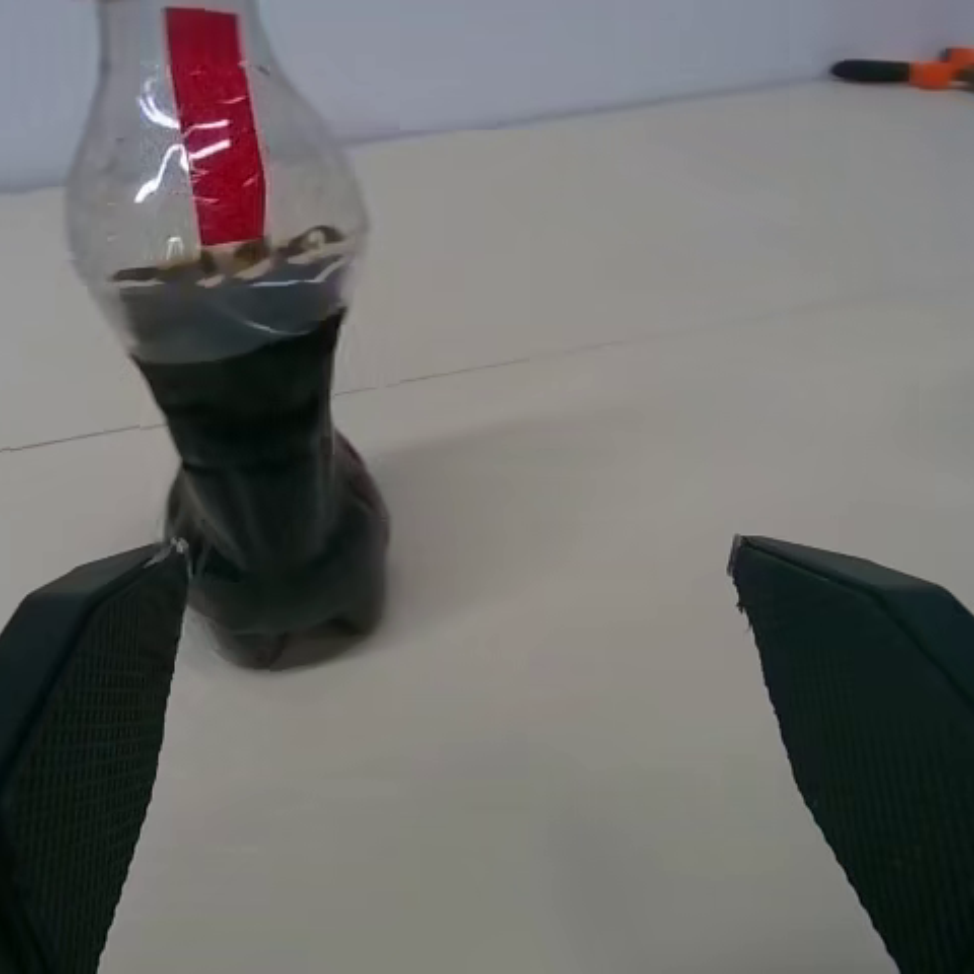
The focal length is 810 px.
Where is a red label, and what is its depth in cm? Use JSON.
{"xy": [207, 65], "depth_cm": 14.3}
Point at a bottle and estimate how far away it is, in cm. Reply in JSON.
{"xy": [218, 222], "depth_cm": 14.3}
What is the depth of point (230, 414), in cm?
15.1
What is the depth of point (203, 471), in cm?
16.1
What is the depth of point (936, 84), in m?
0.595
